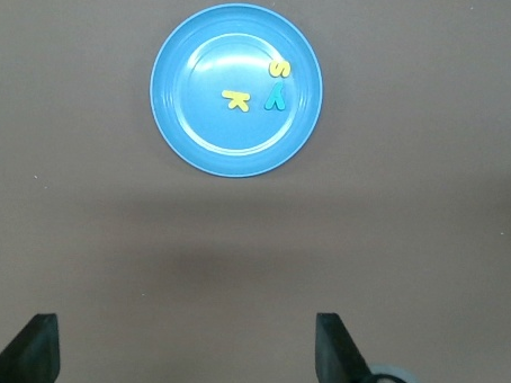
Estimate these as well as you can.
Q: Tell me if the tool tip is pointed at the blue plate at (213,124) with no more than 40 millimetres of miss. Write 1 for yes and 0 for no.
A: 0
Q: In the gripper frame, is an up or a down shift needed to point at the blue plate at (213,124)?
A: Up.
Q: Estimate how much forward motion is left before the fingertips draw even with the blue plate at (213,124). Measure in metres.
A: 0.364 metres.
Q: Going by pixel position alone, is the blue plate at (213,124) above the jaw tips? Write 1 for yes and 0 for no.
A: 1.
